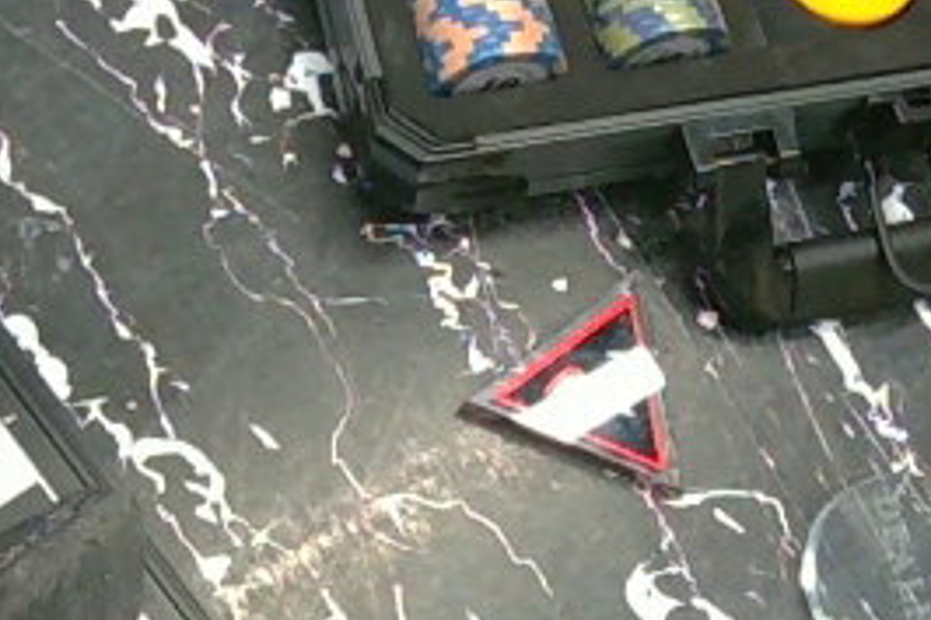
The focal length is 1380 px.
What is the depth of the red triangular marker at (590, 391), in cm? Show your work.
Actual size ≈ 5.4 cm
Edges: (569, 447), (630, 290)
Size in pixels = sqrt((630 - 569)^2 + (447 - 290)^2) = 168 px
Depth = focal length * actual size / size in pixels = 1380 * 5.4 / 168 = 44.4 cm
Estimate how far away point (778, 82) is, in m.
0.41
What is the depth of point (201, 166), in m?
0.41
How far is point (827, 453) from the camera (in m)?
0.43
